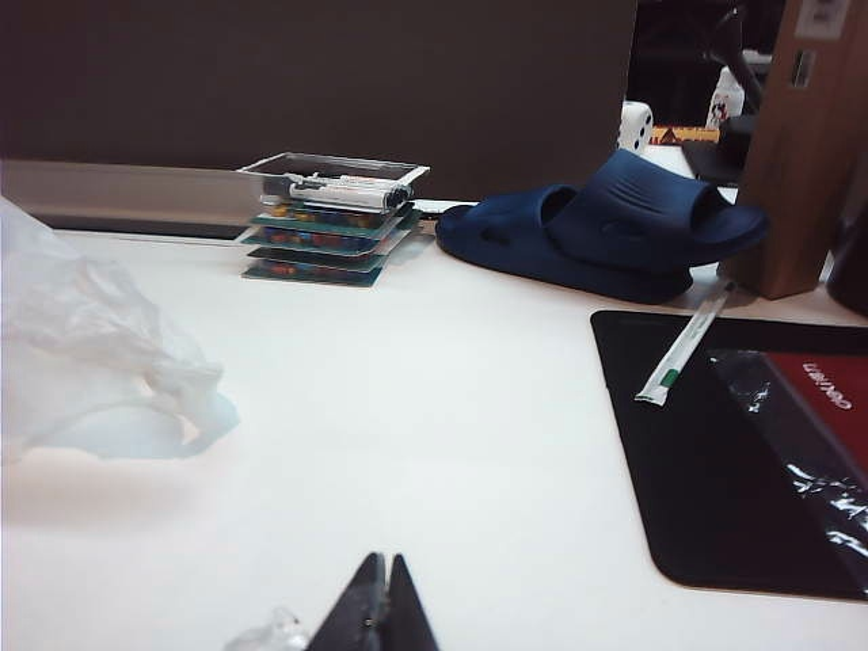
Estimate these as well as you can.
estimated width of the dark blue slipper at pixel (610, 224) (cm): 9.4
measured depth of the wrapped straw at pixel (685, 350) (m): 0.466
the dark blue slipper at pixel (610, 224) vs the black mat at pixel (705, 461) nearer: black mat
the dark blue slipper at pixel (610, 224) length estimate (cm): 14.1
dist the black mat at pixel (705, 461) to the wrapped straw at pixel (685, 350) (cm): 12.4
